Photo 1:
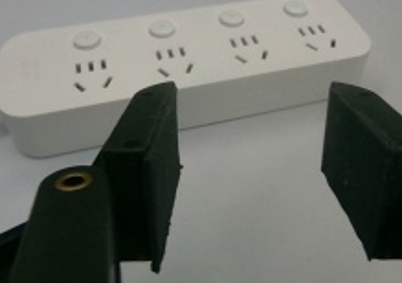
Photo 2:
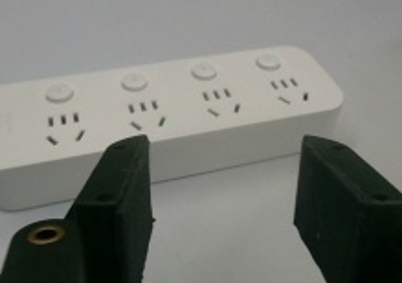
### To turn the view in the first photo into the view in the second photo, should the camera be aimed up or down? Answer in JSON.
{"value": "up"}

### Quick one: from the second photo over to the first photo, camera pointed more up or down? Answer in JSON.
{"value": "down"}

